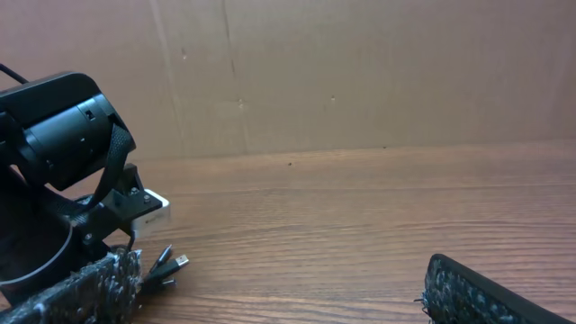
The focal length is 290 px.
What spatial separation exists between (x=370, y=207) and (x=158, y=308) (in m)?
0.299

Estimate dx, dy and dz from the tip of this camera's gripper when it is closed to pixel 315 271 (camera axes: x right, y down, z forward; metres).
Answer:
(0.034, 0.090, 0.235)

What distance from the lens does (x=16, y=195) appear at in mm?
188

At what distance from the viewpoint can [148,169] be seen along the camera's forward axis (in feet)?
2.113

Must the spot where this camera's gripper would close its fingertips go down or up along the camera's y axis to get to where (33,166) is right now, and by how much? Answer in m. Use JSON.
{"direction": "up", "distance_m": 0.031}

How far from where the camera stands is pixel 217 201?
492mm

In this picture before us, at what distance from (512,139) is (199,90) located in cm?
64.0

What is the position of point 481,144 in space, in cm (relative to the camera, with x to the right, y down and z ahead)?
(38.9, -3.2, 57.5)

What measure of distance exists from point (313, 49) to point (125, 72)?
396 millimetres

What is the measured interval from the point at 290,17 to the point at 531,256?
1.629 feet

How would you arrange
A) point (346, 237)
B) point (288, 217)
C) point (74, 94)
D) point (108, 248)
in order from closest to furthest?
point (74, 94)
point (108, 248)
point (346, 237)
point (288, 217)

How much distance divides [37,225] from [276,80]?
0.460m

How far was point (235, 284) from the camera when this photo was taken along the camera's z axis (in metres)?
0.325

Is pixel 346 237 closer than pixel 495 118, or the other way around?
pixel 346 237

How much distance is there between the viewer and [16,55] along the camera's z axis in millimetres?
625

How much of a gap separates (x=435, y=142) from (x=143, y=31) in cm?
62.6

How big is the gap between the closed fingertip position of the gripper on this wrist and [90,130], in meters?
0.172

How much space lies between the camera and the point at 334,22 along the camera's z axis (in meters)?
0.525

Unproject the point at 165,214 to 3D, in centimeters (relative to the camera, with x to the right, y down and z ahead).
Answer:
(-11.5, 5.2, 27.8)

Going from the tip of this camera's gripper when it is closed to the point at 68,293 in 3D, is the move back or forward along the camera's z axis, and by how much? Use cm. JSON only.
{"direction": "back", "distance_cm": 2.8}

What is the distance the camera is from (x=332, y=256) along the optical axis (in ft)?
1.137

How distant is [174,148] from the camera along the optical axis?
0.675 metres

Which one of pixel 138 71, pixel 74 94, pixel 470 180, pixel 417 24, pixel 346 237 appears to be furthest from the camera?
pixel 138 71

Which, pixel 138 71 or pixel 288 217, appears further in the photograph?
pixel 138 71

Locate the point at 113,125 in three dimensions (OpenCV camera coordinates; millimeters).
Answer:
(-119, -24, 202)

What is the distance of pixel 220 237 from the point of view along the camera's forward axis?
15.88 inches

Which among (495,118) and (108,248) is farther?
(495,118)
